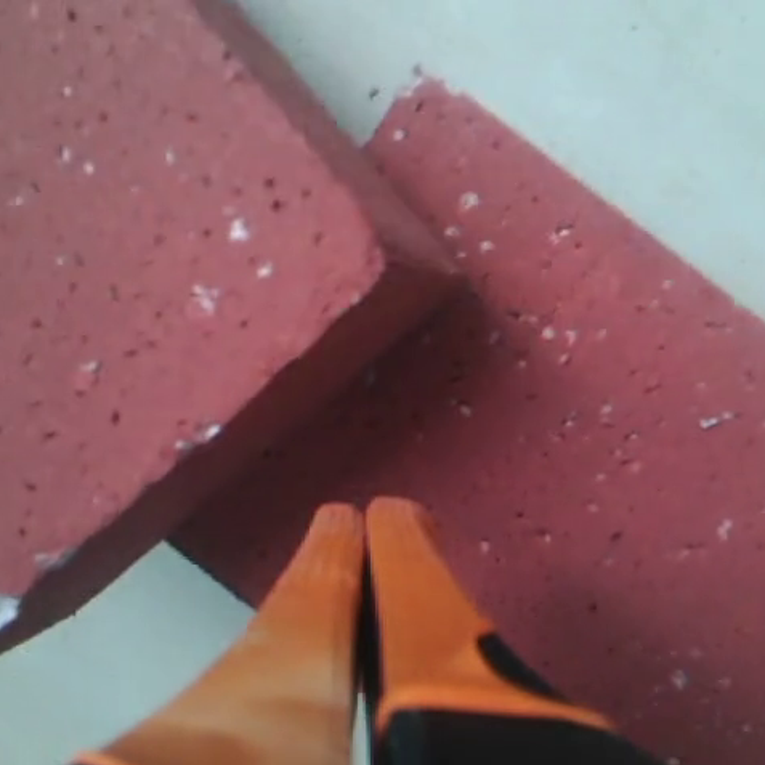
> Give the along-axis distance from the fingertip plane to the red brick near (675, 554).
Looks like 0.040 meters.
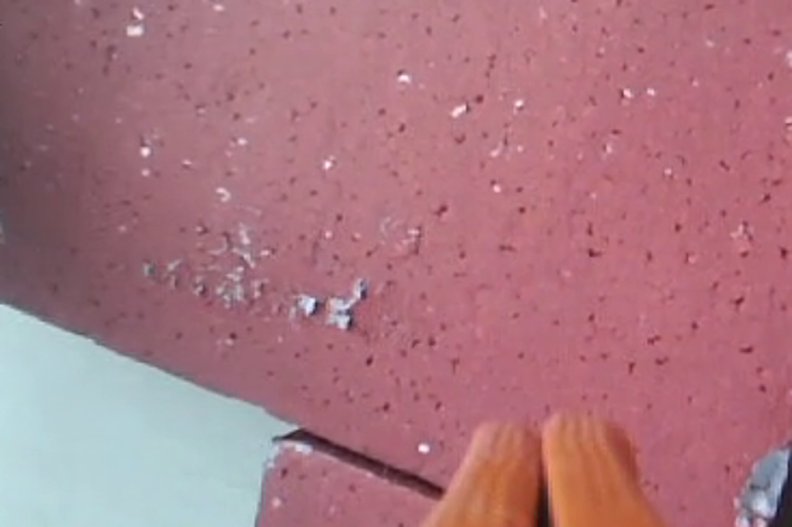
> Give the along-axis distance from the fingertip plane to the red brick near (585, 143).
Looks like 0.096 meters.
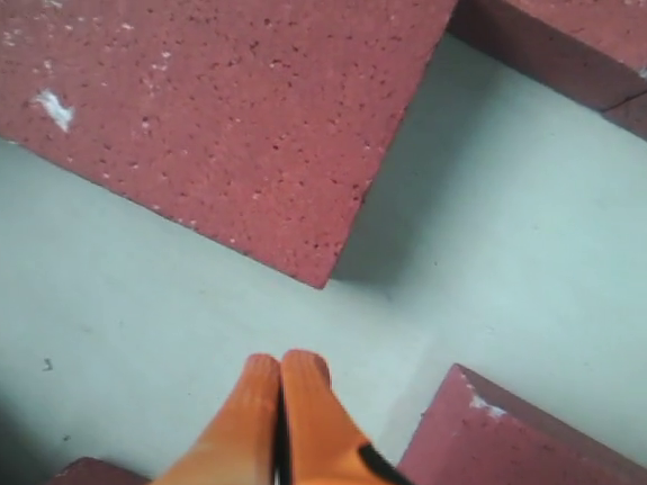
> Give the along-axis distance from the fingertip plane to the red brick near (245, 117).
Looks like 0.104 meters.
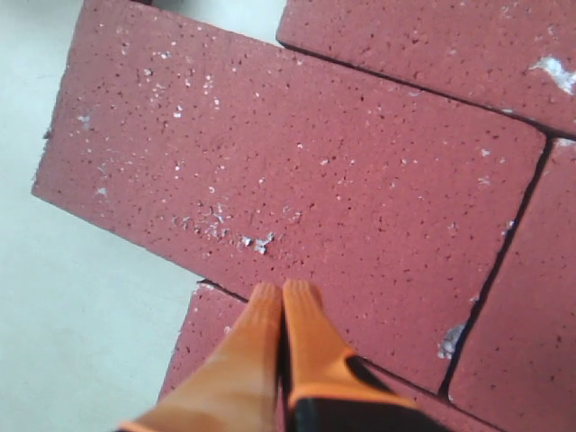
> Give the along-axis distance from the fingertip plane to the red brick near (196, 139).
Looks like 0.118 meters.
